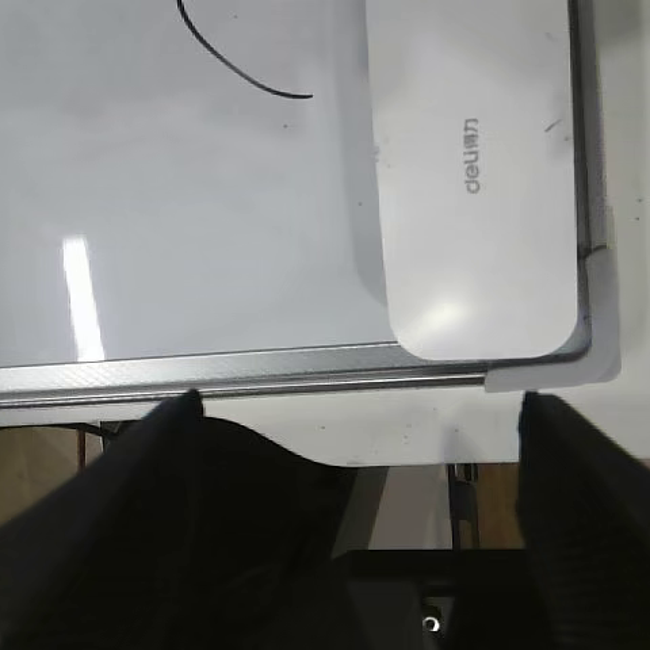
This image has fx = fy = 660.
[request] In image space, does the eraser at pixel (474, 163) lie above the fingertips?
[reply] Yes.
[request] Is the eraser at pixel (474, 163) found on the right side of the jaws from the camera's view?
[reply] Yes
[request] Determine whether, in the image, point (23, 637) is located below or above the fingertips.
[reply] Below.
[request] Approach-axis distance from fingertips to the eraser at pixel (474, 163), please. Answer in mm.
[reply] Approx. 103 millimeters.
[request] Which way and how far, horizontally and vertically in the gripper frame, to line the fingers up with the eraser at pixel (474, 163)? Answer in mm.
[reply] 39 millimeters to the right, then 27 millimeters up.
